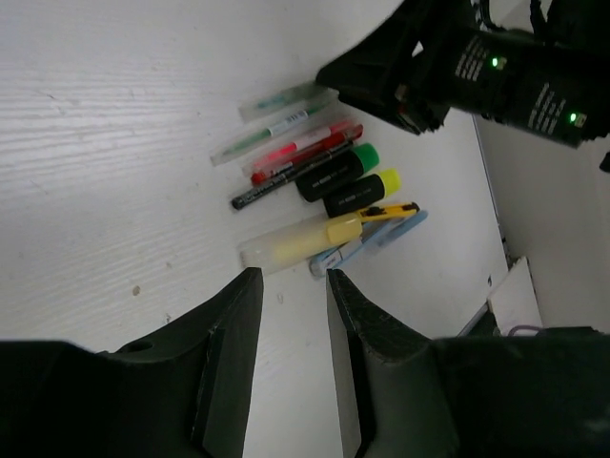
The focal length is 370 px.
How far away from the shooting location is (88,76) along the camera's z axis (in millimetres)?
213

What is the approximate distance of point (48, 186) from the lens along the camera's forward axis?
194 millimetres

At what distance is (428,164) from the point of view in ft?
1.57

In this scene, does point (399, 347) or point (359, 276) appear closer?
point (399, 347)

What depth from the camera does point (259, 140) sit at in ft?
0.96

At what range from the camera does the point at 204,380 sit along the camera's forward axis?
70mm

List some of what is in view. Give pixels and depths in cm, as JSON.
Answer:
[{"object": "thin yellow-and-black pen", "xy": [391, 210], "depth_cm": 38.9}, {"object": "green cap", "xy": [366, 156], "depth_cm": 36.1}, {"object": "yellow cap", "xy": [390, 181], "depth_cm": 38.4}]

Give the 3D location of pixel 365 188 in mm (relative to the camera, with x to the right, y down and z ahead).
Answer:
(55, -44, 357)

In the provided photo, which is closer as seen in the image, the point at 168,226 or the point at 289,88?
the point at 168,226

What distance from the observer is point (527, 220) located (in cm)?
65.9

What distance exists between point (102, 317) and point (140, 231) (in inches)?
2.08

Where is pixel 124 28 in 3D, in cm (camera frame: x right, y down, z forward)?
(-11.4, -12.9, 23.0)

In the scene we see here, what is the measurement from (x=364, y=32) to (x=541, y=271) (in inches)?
20.87

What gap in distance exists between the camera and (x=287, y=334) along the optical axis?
292 millimetres

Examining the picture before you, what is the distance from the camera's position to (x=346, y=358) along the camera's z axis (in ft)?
0.27

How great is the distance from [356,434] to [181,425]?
3.3 cm

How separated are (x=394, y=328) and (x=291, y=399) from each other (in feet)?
0.76

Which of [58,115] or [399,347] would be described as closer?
[399,347]
